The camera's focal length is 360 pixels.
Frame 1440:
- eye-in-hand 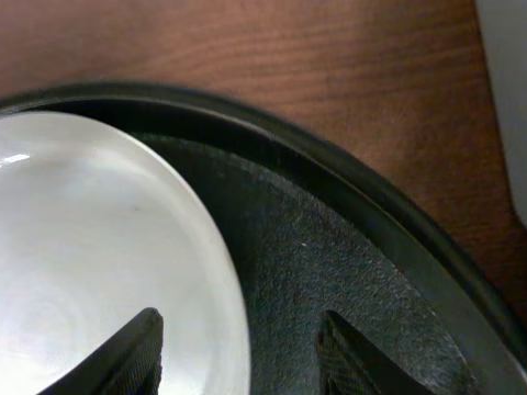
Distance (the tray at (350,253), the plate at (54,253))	5.1 in
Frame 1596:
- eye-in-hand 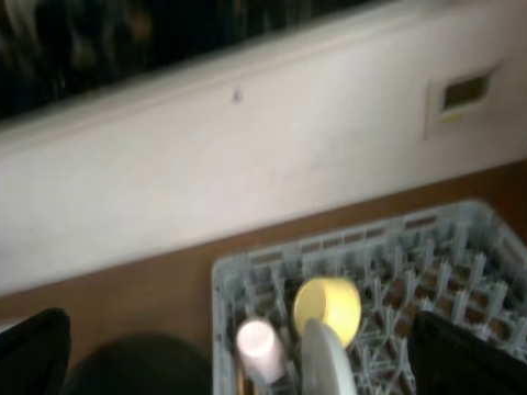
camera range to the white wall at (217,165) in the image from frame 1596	28.7 in
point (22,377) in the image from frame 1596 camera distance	2.9 in
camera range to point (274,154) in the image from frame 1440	5.4 in
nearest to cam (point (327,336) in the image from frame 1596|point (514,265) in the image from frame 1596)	point (327,336) in the image from frame 1596
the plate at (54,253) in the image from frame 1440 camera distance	6.2 in
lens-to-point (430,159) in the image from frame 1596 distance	31.2 in
